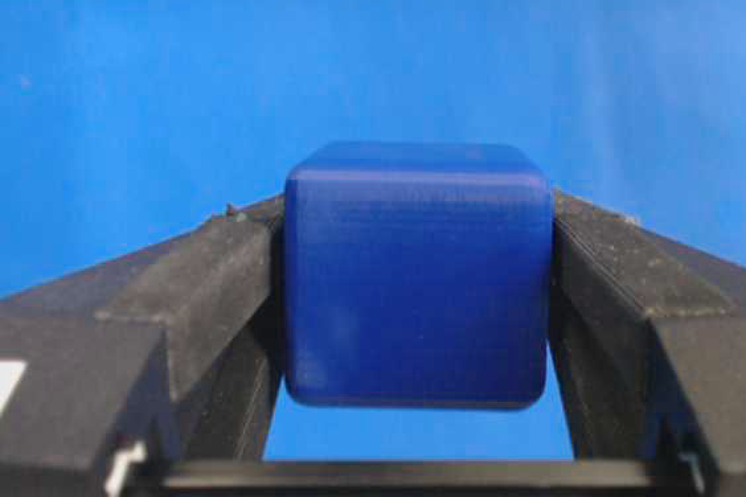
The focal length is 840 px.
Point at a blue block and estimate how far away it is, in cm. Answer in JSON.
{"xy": [418, 245], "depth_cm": 13.1}
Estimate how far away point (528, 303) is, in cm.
13.2
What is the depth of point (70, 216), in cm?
35.8
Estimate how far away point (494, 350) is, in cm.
13.3
